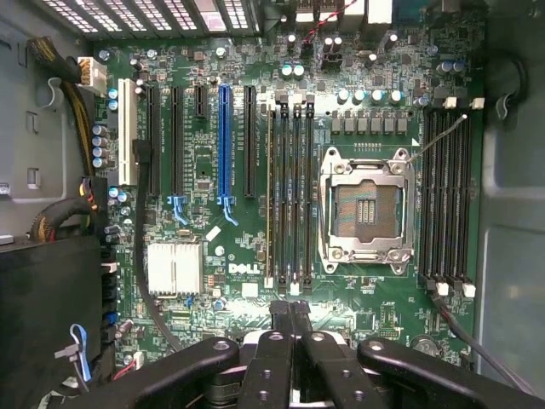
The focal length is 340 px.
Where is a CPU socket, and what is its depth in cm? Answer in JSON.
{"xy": [366, 199], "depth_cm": 27.5}
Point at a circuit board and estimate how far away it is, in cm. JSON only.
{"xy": [362, 300], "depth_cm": 28.2}
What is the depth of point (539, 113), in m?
0.216
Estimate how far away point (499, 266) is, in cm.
24.9
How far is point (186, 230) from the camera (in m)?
0.287
